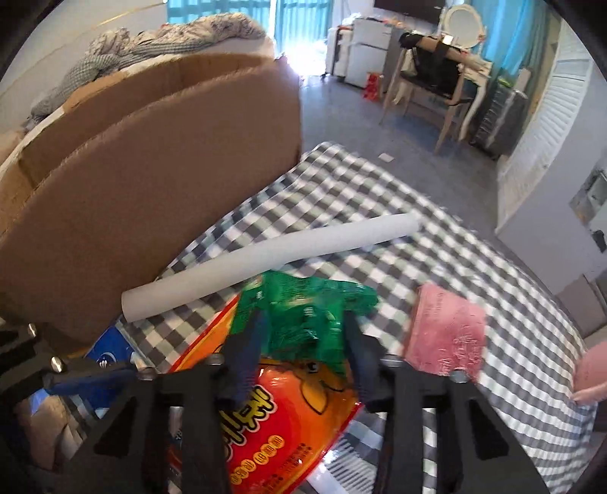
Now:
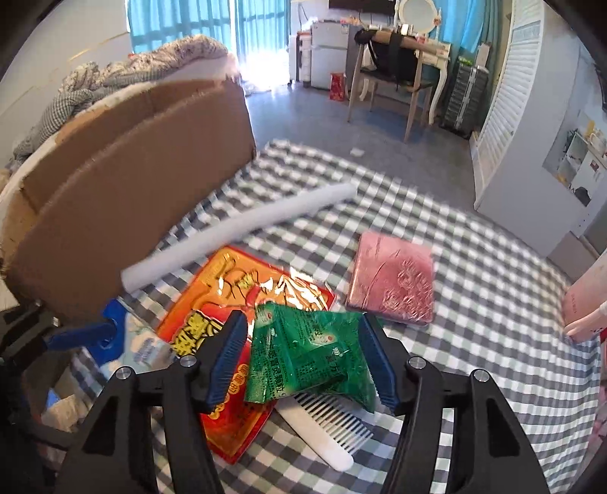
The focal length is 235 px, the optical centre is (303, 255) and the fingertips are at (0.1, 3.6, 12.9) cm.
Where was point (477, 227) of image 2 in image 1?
[524, 283]
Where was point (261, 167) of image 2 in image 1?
[308, 175]
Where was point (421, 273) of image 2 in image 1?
[475, 340]
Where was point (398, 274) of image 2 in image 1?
[454, 341]
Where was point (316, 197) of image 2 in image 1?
[374, 228]
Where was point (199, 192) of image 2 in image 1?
[230, 198]
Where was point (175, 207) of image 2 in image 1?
[197, 214]
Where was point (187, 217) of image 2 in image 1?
[211, 230]
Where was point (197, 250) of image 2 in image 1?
[222, 279]
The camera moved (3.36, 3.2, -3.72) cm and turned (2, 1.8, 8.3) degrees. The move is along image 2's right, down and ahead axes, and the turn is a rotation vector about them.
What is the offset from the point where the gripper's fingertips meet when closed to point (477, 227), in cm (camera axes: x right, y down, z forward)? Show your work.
In image 1: (524, 283)
Lens distortion: too large to triangulate
Estimated depth ≈ 19.7 cm
Right of the camera ≈ 18.4 cm
Down from the camera ≈ -2.9 cm
Offset = (right, down, depth) − fingertips = (18.4, -2.9, 19.7) − (0.1, 3.6, 12.9) = (18.3, -6.5, 6.8) cm
Between the fingers? no
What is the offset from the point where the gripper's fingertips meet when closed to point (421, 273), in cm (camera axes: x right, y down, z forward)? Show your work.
In image 1: (475, 340)
Lens distortion: too large to triangulate
Estimated depth ≈ 16.4 cm
Right of the camera ≈ 9.1 cm
Down from the camera ≈ 1.4 cm
Offset = (right, down, depth) − fingertips = (9.1, 1.4, 16.4) − (0.1, 3.6, 12.9) = (9.0, -2.2, 3.5) cm
Between the fingers? no
